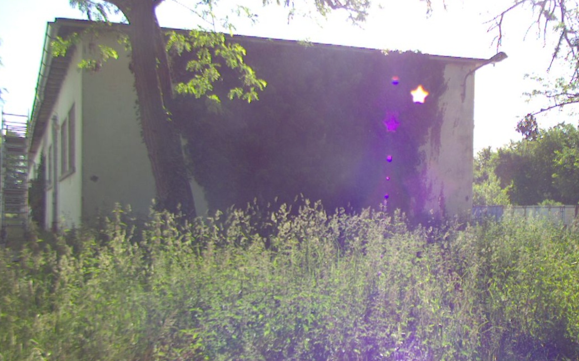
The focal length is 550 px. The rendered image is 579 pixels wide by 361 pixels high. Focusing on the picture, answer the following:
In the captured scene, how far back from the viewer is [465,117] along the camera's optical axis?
15.0 meters

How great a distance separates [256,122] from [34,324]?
28.1 feet

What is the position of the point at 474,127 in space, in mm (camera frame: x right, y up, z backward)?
(5243, 1471, -15188)

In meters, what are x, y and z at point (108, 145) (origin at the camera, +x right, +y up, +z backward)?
(-3.33, 0.61, -11.20)

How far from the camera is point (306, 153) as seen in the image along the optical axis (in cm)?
1276

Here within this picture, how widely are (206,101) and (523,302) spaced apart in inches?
258

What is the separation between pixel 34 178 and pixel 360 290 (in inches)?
914

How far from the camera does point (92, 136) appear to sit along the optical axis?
36.4 feet

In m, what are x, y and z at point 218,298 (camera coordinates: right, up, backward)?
(-0.53, -0.88, -4.32)

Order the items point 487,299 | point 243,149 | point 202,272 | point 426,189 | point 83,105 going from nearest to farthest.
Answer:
point 487,299 < point 202,272 < point 83,105 < point 243,149 < point 426,189

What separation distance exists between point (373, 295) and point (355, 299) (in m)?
0.15

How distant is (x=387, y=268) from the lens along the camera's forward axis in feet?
16.7

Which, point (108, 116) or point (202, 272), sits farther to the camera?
point (108, 116)

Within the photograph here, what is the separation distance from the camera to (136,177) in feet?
37.2

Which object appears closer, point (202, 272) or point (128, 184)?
point (202, 272)

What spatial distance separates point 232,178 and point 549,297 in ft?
25.7

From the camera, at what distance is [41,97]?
17.4 m

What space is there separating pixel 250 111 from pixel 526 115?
6.44m

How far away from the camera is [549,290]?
495cm

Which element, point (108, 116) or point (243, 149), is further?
point (243, 149)

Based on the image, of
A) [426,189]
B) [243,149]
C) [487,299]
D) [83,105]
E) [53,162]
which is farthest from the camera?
[53,162]

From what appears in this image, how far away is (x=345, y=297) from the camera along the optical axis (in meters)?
4.34

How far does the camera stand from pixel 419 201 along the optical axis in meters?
14.2
